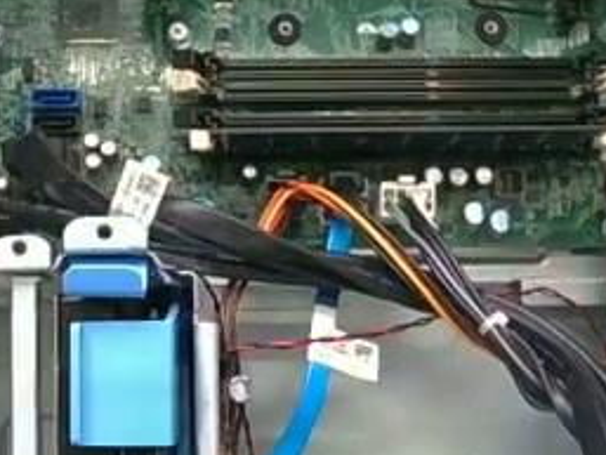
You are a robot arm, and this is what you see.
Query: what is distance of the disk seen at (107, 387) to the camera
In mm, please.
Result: About 191 millimetres from the camera.
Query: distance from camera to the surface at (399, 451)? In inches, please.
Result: 13.7 inches from the camera.
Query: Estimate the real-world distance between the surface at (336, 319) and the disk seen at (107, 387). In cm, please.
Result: I'd say 11.4 centimetres.
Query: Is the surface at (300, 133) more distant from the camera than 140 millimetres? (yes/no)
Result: yes
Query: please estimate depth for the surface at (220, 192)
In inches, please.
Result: That's 13.4 inches.
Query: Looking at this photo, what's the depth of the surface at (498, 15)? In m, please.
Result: Close to 0.354 metres.
